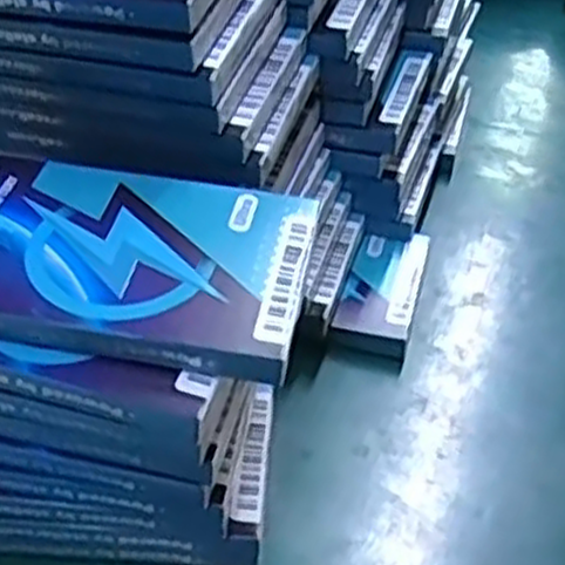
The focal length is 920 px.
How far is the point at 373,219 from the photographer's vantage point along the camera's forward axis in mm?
460

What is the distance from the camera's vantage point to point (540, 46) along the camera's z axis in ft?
2.238

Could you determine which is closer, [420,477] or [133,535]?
[133,535]

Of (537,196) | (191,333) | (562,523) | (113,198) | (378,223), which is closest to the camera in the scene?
(191,333)

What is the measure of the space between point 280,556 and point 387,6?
25.3 cm

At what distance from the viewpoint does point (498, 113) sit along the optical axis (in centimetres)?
58.3

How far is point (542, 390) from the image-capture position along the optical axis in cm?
41.2

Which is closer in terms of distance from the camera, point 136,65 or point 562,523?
point 136,65

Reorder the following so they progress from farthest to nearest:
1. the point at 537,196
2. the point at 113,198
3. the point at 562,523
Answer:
the point at 537,196 → the point at 562,523 → the point at 113,198

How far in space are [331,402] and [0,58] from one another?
199mm

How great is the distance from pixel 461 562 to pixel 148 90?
8.14 inches

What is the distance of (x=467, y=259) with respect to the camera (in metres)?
0.481

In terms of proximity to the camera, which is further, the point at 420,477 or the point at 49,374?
the point at 420,477

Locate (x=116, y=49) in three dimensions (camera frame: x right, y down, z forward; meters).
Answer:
(-0.058, -0.081, 0.318)

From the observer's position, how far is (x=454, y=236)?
49.4 centimetres

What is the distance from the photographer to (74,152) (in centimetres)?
37.1

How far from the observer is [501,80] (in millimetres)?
617

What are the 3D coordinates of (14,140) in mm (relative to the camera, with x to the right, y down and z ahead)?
(-111, -59, 375)

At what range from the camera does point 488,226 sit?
49.5 cm

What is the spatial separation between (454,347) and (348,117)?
0.116 m

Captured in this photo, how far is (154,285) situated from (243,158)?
0.255 feet

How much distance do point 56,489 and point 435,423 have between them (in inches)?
6.49

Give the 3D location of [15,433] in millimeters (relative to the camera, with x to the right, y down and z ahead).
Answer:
(-88, 50, 299)
